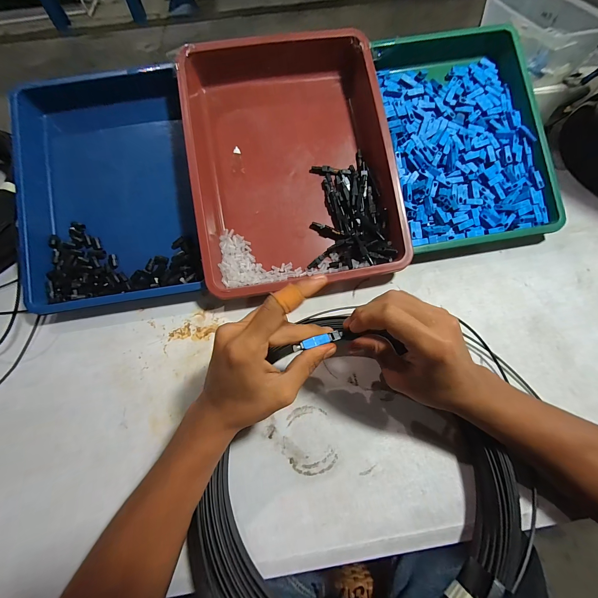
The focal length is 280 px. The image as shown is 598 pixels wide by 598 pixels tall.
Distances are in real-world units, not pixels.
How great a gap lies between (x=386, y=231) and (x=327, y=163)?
0.450 ft

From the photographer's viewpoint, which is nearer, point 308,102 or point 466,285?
point 466,285

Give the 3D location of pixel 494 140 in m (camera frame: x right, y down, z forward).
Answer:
(0.289, -0.235, 0.412)

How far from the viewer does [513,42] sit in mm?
405

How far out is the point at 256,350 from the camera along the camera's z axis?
0.20 meters

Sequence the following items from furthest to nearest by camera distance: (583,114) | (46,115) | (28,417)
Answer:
(583,114) → (46,115) → (28,417)

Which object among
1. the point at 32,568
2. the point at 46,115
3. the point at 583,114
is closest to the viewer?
the point at 32,568

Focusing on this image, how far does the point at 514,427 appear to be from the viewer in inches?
9.12

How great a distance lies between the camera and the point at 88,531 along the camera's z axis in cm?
26.0

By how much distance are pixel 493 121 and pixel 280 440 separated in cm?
53.1

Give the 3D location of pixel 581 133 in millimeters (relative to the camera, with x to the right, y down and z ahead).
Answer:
(468, -274, 462)

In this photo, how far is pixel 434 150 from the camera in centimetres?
40.8

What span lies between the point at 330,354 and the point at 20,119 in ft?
1.69

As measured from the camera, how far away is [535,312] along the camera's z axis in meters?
0.35

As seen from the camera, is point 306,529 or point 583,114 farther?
point 583,114

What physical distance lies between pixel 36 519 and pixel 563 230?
72.5 cm

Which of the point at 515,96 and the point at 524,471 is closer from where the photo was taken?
the point at 524,471

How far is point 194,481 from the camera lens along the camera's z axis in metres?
0.23

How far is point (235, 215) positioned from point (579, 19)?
1.963 feet

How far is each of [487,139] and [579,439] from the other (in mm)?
399

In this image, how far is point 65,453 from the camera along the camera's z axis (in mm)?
296

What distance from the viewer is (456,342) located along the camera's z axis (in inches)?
8.60

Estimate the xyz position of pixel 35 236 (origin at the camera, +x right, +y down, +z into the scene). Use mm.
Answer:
(-349, -83, 369)
